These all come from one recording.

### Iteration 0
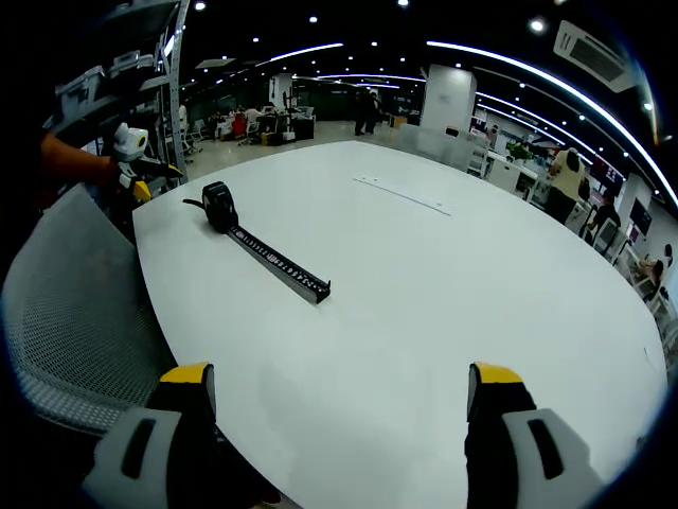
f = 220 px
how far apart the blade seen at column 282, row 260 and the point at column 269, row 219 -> 15.1cm
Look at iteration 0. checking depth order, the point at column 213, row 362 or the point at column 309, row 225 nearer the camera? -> The point at column 213, row 362

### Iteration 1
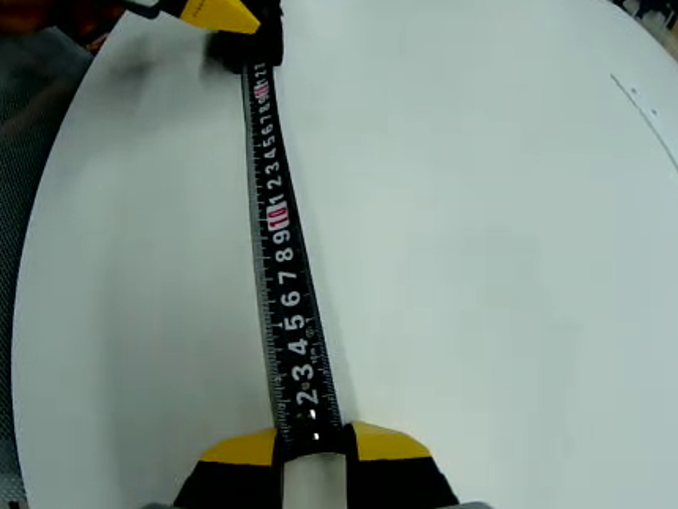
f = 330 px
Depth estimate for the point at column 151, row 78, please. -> 22.1cm
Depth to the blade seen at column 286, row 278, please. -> 14.0cm
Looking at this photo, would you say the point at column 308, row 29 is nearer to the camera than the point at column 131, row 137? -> No

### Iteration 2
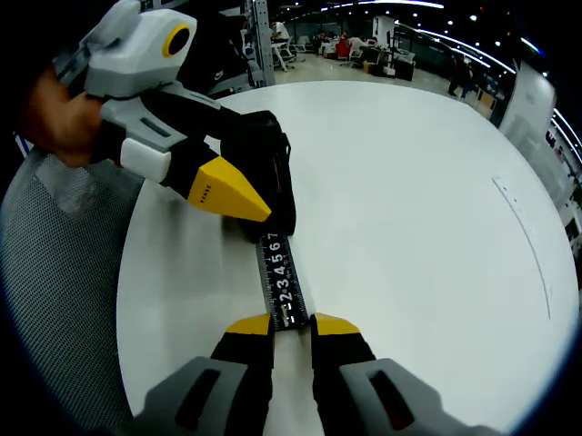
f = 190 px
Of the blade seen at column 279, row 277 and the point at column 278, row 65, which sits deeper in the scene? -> The point at column 278, row 65
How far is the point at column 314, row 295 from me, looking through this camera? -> 13.3cm
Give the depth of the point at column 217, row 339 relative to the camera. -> 11.6cm
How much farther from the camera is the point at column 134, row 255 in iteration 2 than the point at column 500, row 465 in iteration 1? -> 4.2cm
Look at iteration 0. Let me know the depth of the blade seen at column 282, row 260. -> 31.4cm
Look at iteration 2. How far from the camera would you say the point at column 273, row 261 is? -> 13.9cm
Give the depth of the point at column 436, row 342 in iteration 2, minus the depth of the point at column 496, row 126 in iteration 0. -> -413.3cm
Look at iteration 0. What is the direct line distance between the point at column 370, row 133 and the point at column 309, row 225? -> 597.0cm
